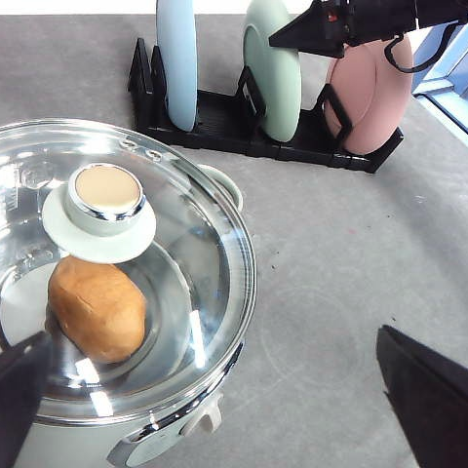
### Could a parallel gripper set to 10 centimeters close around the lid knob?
Yes

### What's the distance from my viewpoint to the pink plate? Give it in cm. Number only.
63.1

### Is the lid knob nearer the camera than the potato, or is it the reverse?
lid knob

